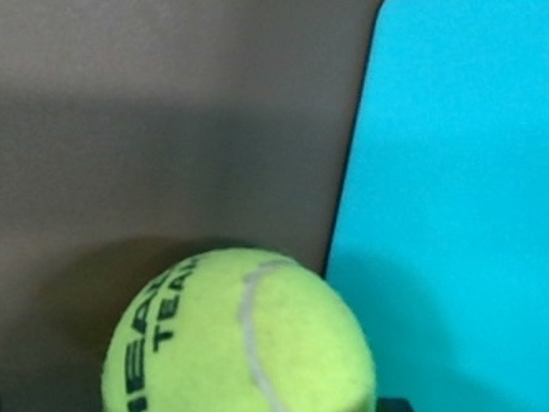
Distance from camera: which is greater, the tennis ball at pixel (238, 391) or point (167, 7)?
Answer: point (167, 7)
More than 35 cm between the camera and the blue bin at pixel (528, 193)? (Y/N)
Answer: N
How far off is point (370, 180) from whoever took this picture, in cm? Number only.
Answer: 20.3
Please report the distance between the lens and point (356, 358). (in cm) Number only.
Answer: 15.0
